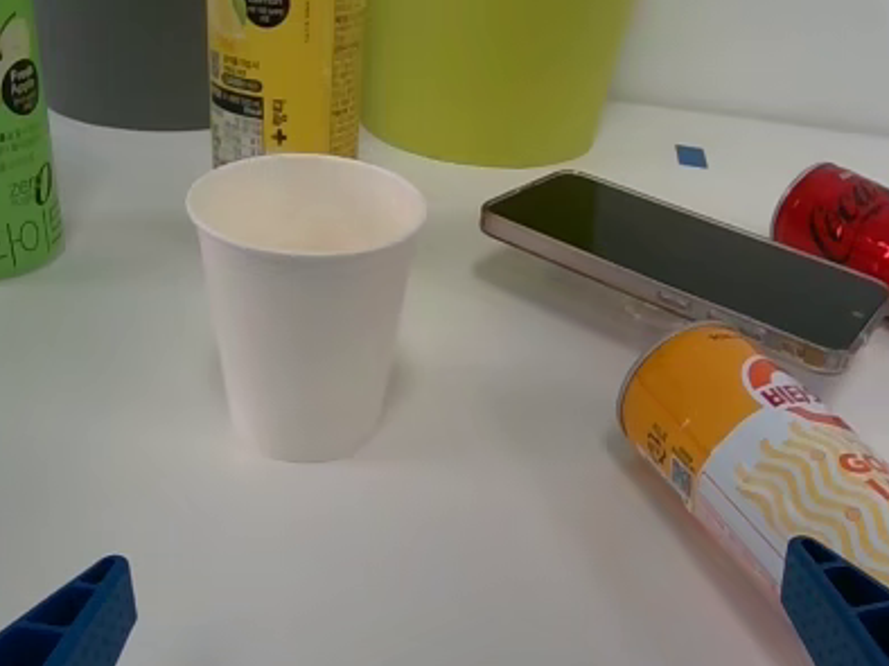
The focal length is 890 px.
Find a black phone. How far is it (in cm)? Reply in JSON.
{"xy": [811, 310], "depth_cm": 33.3}
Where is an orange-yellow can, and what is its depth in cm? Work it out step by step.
Location: (738, 441)
Opposite edges: (762, 577), (872, 454)
Size in the image = √((872 - 762)² + (577 - 454)²) = 165 px
Physical size ≈ 4.4 cm
Distance = focal length · physical size / size in the image = 890 · 4.4 / 165 = 23.7 cm
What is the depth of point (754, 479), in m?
0.239
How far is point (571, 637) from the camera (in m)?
0.241
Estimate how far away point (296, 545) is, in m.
0.259
